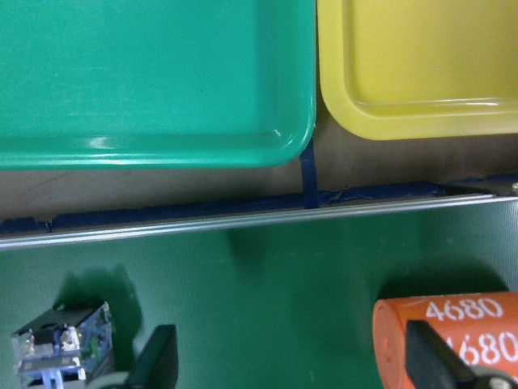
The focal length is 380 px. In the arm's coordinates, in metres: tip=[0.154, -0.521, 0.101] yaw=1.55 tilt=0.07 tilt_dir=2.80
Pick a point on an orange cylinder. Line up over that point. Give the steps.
Orange cylinder: pixel (477, 323)
Going straight down, the gripper lands at: (281, 302)
Error right in the image ≈ 0.086 m
Error up in the image ≈ -0.003 m
Image right, in the arm's axes = (cos(yaw), sin(yaw)) = (cos(1.55), sin(1.55)) = (0.021, 1.000)
Image up, in the arm's axes = (-sin(yaw), cos(yaw)) = (-1.000, 0.021)
Move = error right * image right + error up * image up = 0.086 * (0.021, 1.000) + (-0.003) * (-1.000, 0.021) = (0.005, 0.086) m
Target = tip + move = (0.154, -0.521) + (0.005, 0.086) = (0.159, -0.435) m
Distance to move = sqrt(0.005^2 + 0.086^2) = 0.086 m
Lined up to begin with (within 0.02 m)? 0.086 >= 0.02, so no
